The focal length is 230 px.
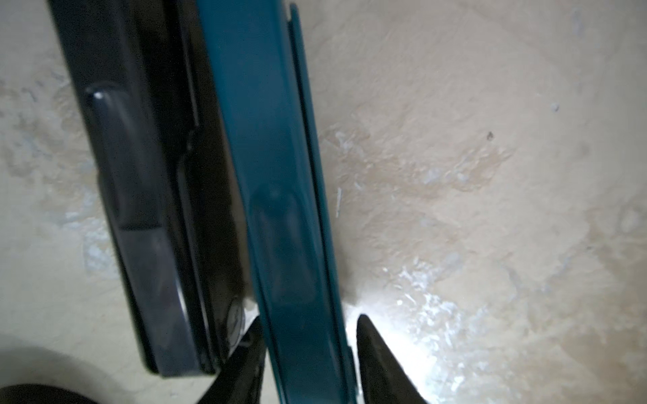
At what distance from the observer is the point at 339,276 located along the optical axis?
0.10 meters

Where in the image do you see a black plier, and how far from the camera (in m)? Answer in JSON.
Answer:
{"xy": [150, 209], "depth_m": 0.064}

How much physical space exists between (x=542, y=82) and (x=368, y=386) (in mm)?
122

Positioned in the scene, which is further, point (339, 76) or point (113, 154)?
point (339, 76)

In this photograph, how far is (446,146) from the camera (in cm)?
9.0

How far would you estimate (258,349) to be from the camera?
0.259ft

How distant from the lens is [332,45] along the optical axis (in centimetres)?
8.4

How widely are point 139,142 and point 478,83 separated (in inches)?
4.49

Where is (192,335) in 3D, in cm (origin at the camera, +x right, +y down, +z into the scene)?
(-3.9, 4.1, 7.2)

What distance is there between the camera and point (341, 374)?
0.08 meters

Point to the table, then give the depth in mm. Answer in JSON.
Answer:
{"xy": [489, 174], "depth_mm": 91}

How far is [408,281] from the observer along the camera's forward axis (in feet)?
0.33

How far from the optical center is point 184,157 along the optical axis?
0.07 meters

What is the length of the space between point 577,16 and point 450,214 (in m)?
0.08

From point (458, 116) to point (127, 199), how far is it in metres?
0.11

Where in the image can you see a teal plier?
(273, 174)

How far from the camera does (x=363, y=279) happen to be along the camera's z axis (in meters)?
0.10

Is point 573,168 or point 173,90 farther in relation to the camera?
point 573,168

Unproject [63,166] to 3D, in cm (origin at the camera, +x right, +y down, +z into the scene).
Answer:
(-10.5, -1.2, 9.4)

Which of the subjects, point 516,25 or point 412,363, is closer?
point 516,25
